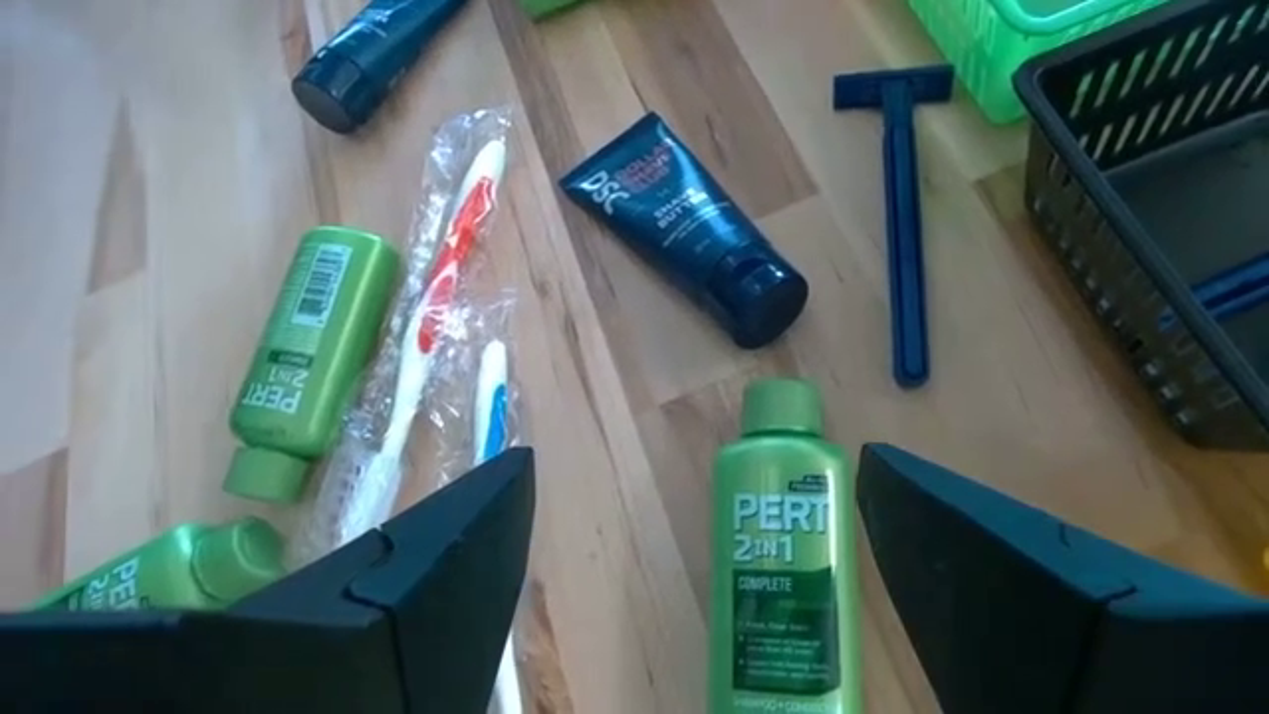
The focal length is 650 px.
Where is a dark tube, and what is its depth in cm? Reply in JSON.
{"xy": [683, 227], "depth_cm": 19.9}
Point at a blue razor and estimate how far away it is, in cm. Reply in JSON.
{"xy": [903, 219], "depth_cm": 19.7}
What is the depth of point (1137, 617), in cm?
5.5
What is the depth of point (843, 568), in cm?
15.8
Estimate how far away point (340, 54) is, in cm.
25.9
